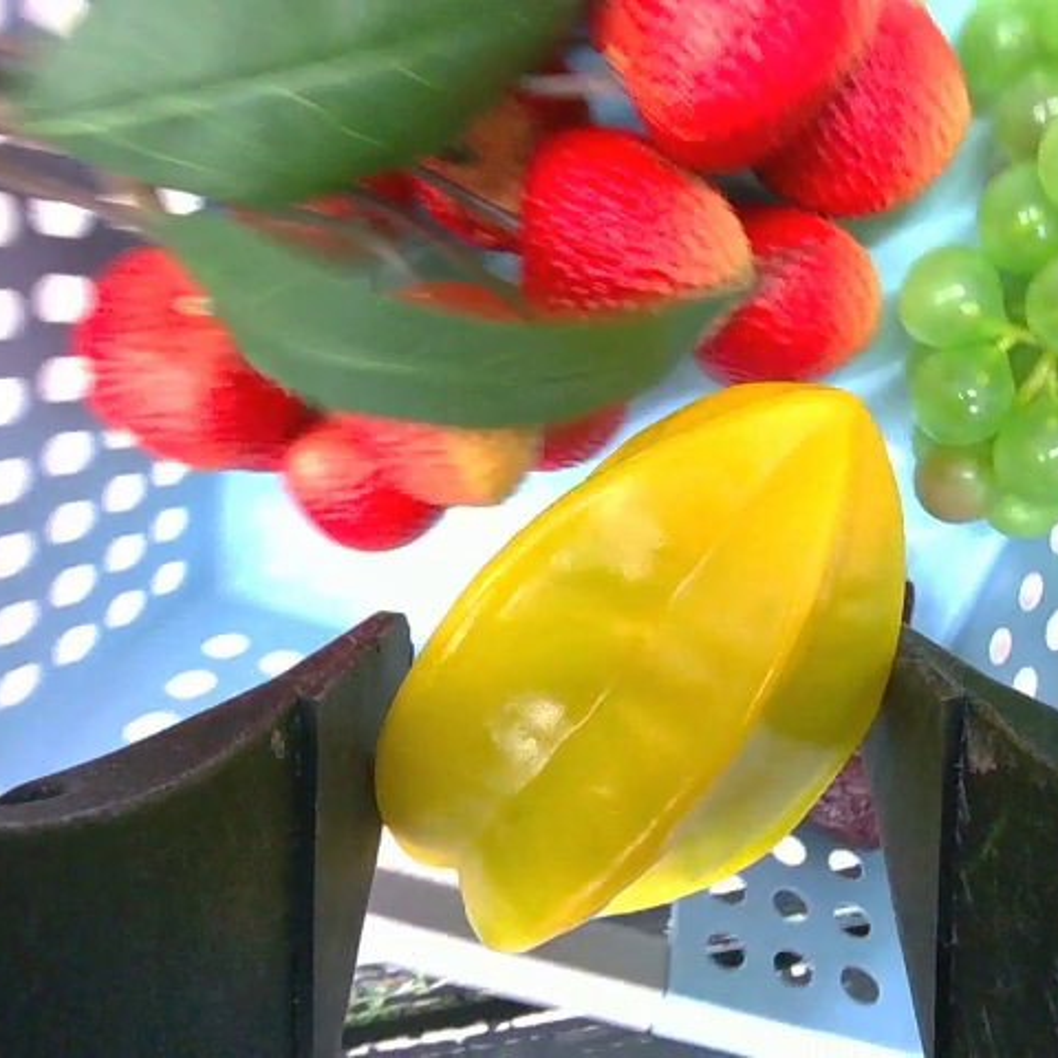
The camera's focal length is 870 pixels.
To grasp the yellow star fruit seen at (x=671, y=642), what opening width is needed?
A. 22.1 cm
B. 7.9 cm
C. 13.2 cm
B
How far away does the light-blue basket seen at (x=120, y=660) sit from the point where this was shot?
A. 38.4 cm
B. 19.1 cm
B
